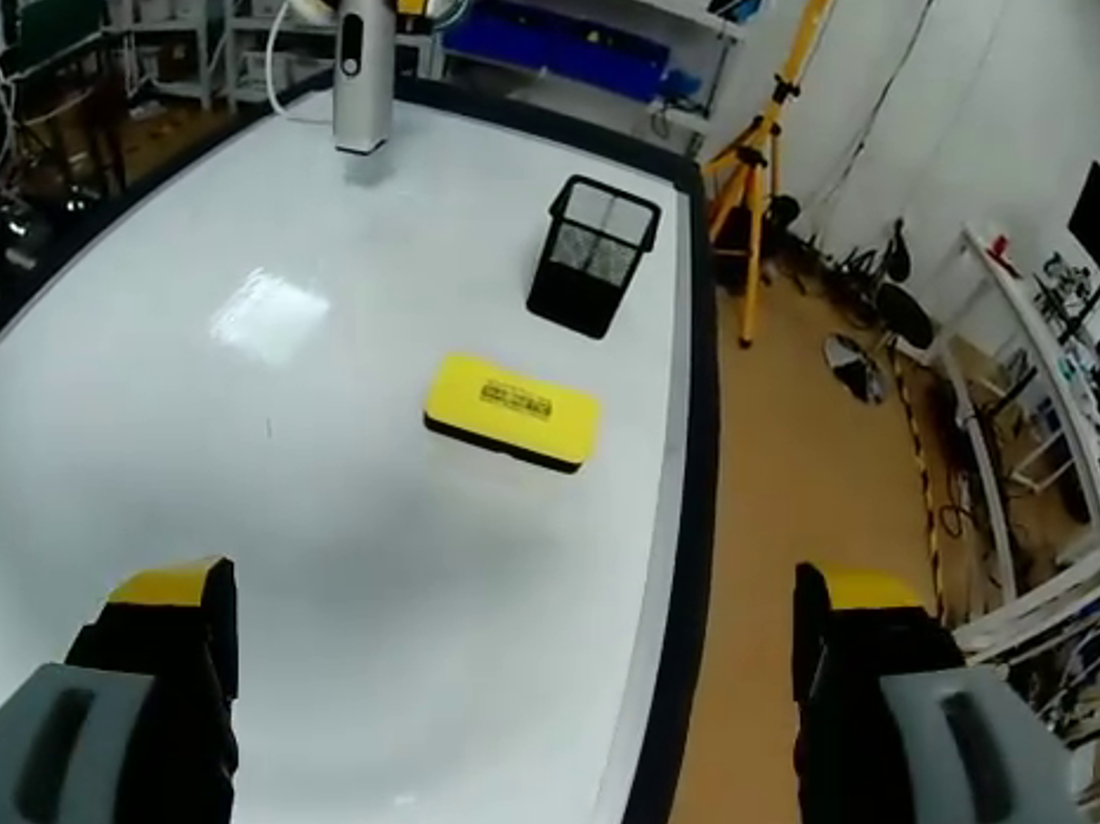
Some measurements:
<question>Actual length of the yellow rectangular block eraser near <489, 407>, please. In inches, please. Tell me briefly.</question>
<answer>Best guess, 4.2 inches.</answer>
<question>Work out how long the small black box-shaped holder is. In inches, please. Tell me briefly.</question>
<answer>Best guess, 4.8 inches.</answer>
<question>Wider than 2 inches? I mean the small black box-shaped holder.</question>
<answer>Yes.</answer>
<question>The small black box-shaped holder or the yellow rectangular block eraser near <489, 407>: which one is nearer the camera? Answer in a sentence.</question>
<answer>That's the yellow rectangular block eraser.</answer>
